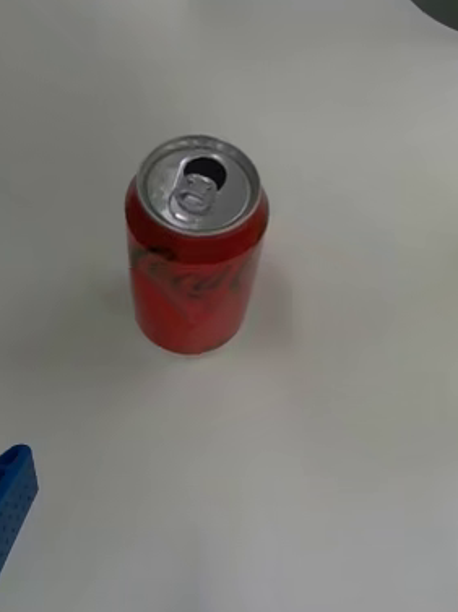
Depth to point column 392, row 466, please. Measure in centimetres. 35.2 centimetres
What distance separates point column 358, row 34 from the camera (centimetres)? 52.1 centimetres
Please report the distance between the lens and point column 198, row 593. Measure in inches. 12.3 inches
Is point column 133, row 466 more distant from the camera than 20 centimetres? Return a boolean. true
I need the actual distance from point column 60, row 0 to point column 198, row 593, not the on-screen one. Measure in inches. 17.2 inches
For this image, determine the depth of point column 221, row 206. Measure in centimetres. 27.4 centimetres
